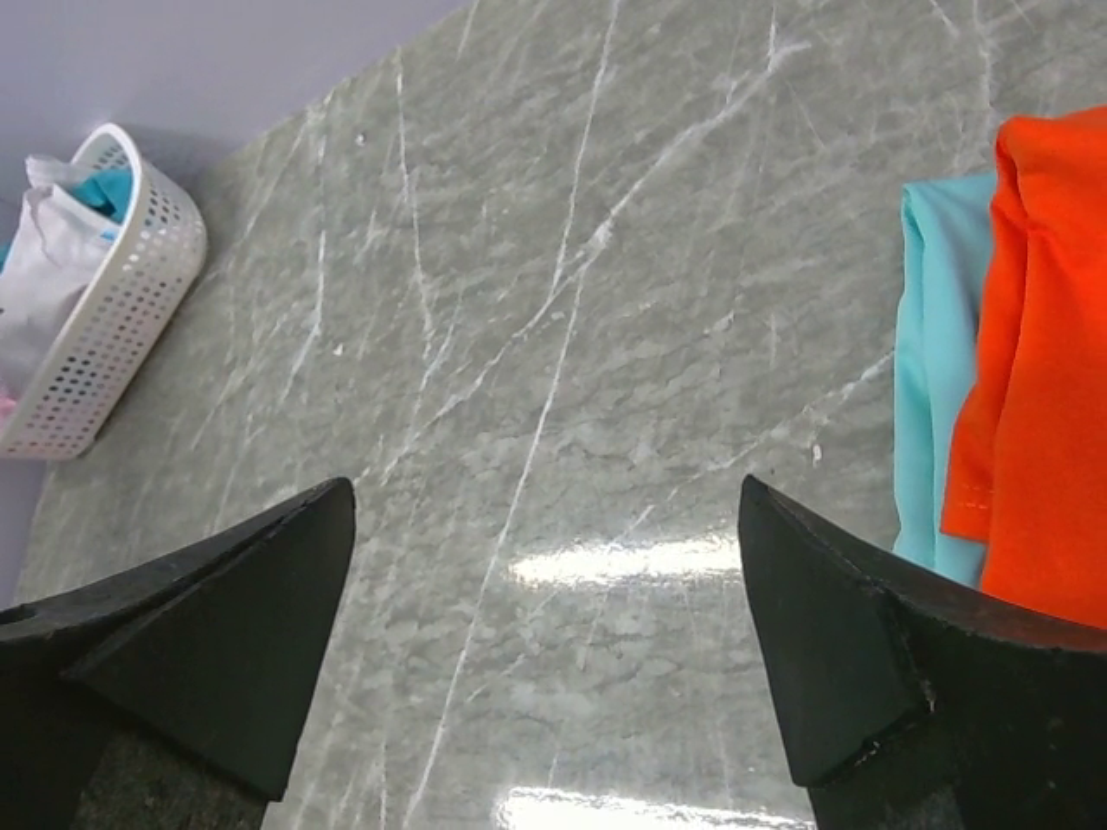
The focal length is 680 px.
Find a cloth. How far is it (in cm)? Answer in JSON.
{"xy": [947, 232], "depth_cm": 27.4}
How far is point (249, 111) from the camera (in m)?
0.681
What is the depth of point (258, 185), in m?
0.668
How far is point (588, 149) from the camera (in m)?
0.433
